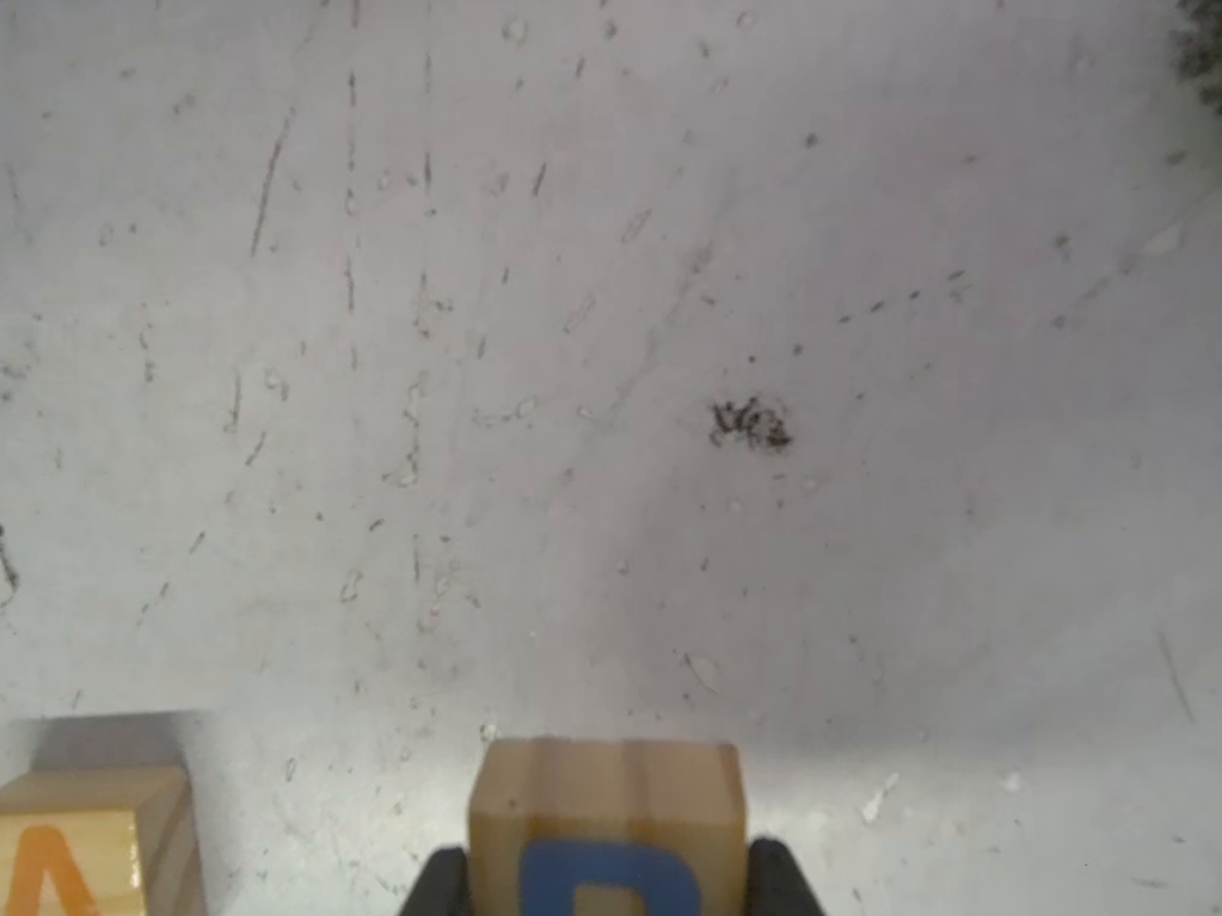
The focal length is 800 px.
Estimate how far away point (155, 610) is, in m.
0.135
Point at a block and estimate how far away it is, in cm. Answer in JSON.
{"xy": [609, 828], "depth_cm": 8.3}
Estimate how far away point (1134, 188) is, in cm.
11.8
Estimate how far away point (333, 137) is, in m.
0.127
